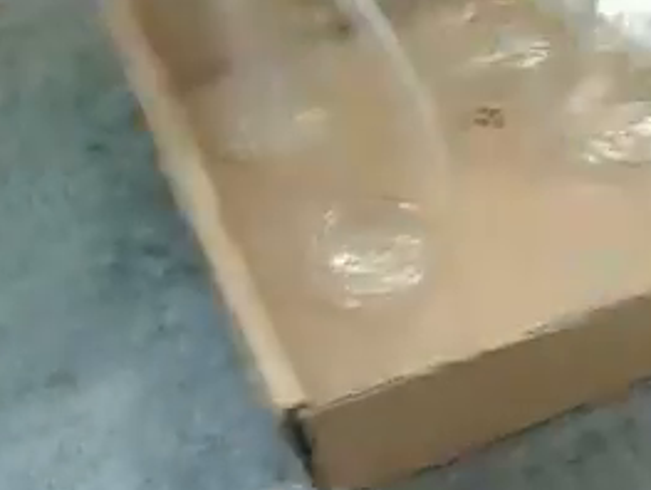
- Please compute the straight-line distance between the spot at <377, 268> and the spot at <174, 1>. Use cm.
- 9.2 centimetres.
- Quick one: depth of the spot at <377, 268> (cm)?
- 27.9 centimetres.
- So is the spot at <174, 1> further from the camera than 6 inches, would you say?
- Yes.
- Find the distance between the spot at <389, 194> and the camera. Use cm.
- 29.5 centimetres.
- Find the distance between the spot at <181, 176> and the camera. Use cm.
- 25.5 centimetres.
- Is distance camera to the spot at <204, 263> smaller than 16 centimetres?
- No.
